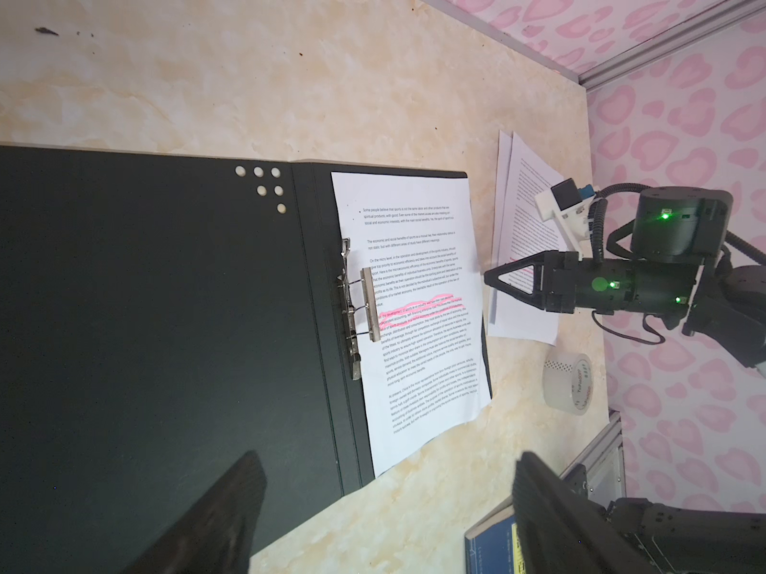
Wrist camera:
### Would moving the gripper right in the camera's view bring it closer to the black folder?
No

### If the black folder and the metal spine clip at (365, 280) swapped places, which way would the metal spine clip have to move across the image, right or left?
Left

